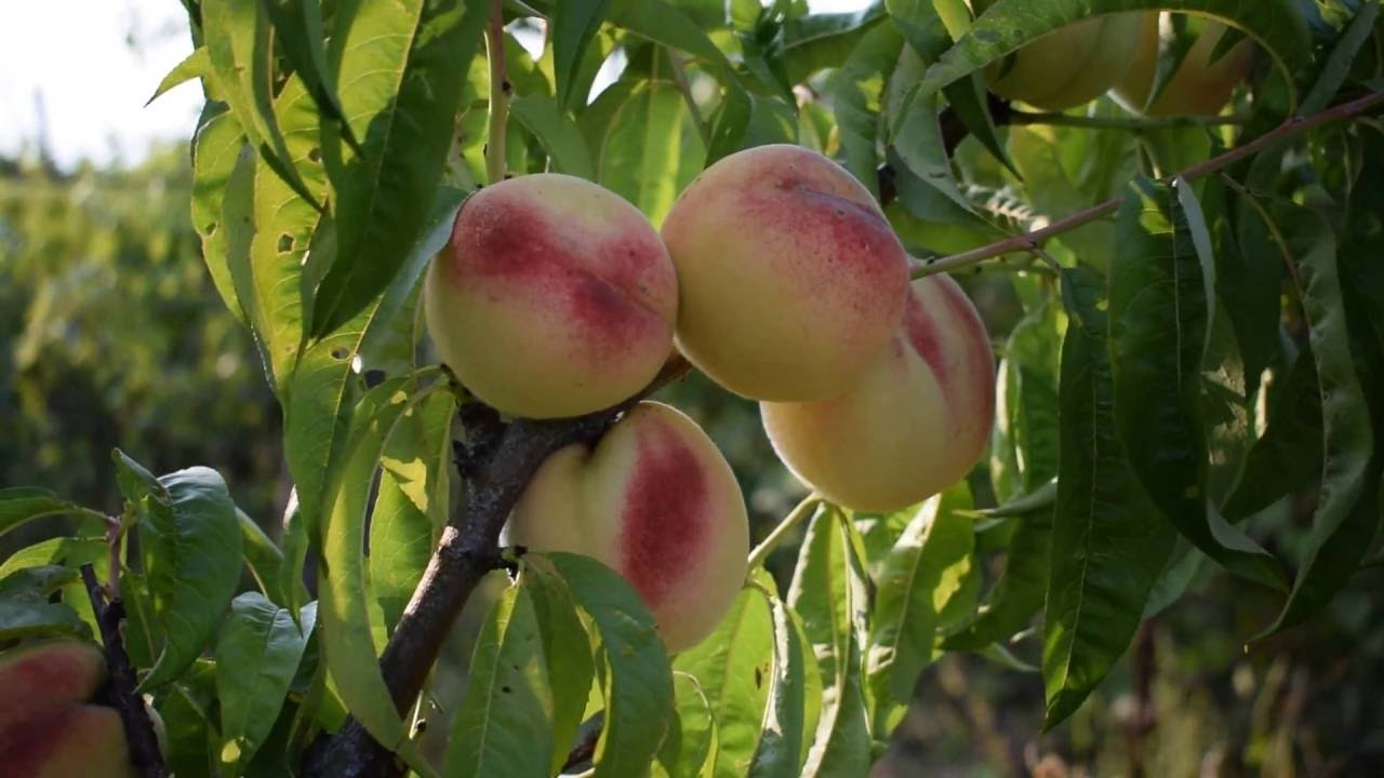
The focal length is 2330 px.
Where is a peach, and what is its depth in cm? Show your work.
Pixel: (782, 275)
Opposite edges: (746, 150), (824, 397)
Size in pixels = sqrt((824 - 746)^2 + (397 - 150)^2) = 259 px
Actual size ≈ 7.0 cm
Distance = focal length * actual size / size in pixels = 2330 * 7.0 / 259 = 63.0 cm
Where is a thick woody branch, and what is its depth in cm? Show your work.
Pixel: (461, 564)
Opposite edges: (324, 776), (677, 356)
Size in pixels = sqrt((677 - 324)^2 + (776 - 356)^2) = 549 px
Actual size ≈ 15.0 cm
Distance = focal length * actual size / size in pixels = 2330 * 15.0 / 549 = 63.7 cm
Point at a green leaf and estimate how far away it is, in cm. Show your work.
Pixel: (1092, 518)
Opposite edges: (1076, 709), (1092, 273)
Size in pixels = sqrt((1092 - 1076)^2 + (709 - 273)^2) = 436 px
Actual size ≈ 12.1 cm
Distance = focal length * actual size / size in pixels = 2330 * 12.1 / 436 = 64.7 cm
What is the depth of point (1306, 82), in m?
0.686
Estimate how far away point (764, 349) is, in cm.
62.9
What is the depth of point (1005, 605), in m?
0.759
